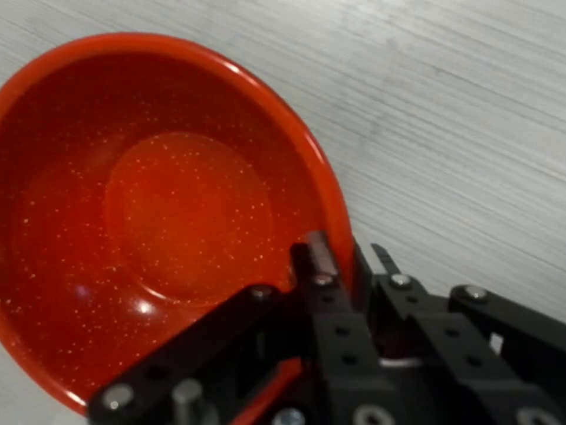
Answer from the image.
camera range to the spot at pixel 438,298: 132 mm
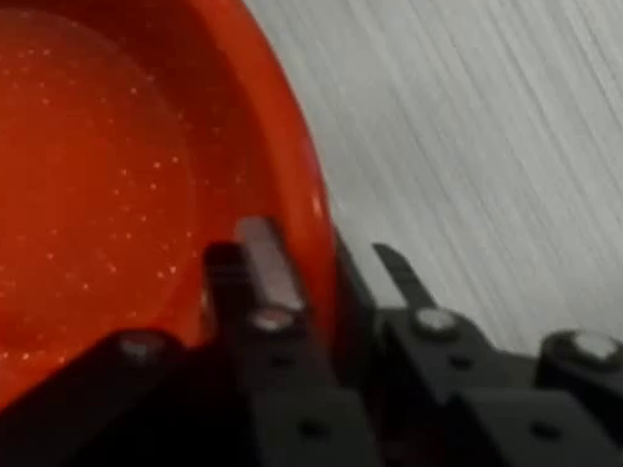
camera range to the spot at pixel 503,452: 102 mm
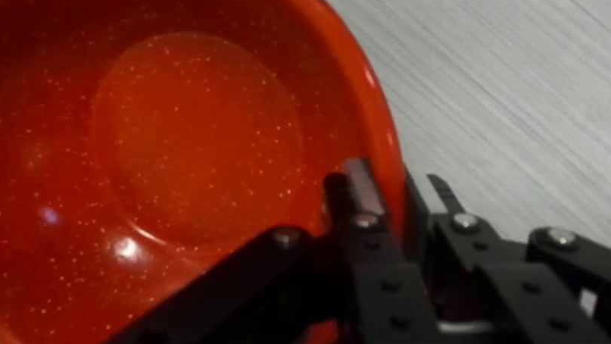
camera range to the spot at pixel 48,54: 197 mm
